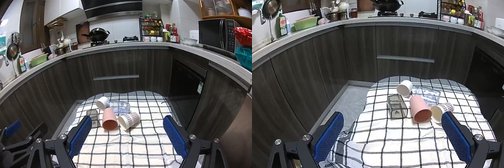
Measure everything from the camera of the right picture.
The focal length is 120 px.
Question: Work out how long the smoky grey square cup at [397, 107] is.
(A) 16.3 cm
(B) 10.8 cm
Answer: B

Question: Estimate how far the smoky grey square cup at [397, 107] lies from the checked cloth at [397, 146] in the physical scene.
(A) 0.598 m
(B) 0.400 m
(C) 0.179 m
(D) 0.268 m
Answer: C

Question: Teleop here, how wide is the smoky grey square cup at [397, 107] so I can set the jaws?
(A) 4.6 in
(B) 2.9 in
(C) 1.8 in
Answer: B

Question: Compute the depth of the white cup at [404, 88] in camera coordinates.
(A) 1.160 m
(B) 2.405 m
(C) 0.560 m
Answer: C

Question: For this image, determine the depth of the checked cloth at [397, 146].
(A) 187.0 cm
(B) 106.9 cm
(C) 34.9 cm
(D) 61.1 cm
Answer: C

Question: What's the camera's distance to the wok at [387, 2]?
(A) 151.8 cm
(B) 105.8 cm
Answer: B

